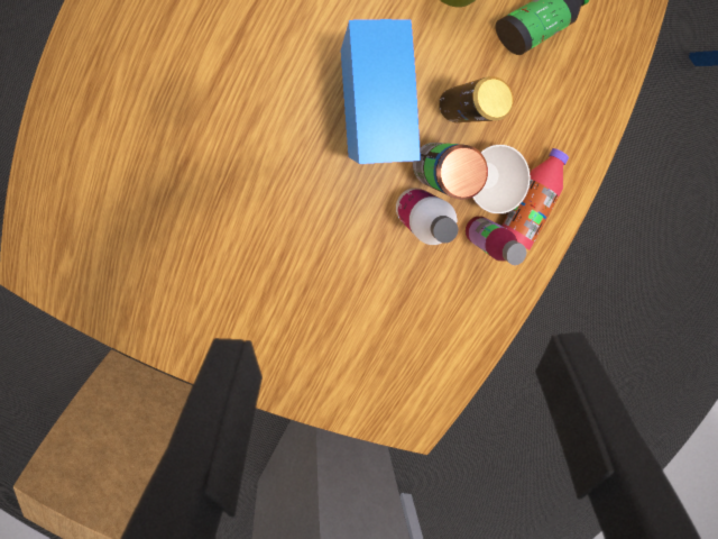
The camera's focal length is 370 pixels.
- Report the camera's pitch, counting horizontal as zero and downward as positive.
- approximately 69 deg
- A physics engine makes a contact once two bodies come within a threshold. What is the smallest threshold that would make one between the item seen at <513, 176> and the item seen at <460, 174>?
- approximately 0.5 centimetres
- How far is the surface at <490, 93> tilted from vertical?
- approximately 90 deg
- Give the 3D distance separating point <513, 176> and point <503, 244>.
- approximately 13.1 centimetres
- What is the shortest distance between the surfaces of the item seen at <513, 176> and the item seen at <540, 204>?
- approximately 0.9 centimetres
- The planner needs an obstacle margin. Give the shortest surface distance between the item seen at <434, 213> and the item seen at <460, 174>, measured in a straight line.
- approximately 0.7 centimetres
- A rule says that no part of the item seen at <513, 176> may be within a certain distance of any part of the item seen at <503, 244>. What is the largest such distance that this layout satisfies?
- approximately 1.5 centimetres
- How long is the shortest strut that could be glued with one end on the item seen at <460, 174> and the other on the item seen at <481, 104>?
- approximately 3.6 centimetres
